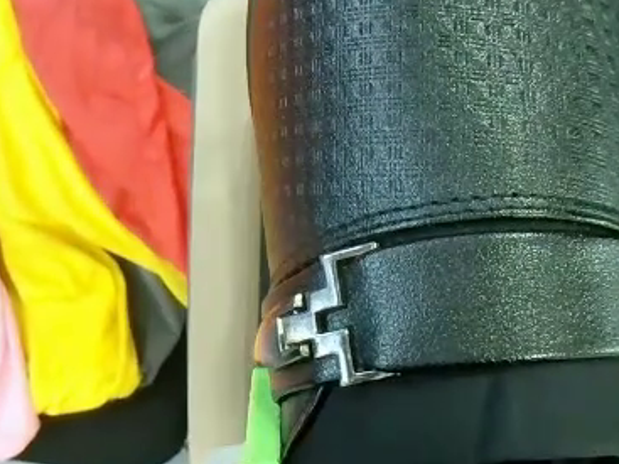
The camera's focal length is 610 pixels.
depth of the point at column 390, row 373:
10 cm
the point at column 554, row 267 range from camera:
9 cm
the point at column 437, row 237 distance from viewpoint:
10 cm
